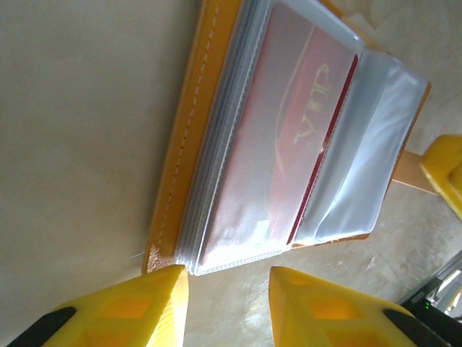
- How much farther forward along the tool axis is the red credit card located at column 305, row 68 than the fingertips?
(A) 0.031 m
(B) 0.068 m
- A
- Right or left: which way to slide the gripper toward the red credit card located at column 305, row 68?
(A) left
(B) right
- B
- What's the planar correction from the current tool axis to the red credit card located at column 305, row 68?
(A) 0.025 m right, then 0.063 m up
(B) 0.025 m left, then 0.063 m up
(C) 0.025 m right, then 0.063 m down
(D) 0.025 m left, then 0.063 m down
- A
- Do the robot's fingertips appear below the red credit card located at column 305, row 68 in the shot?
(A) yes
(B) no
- A
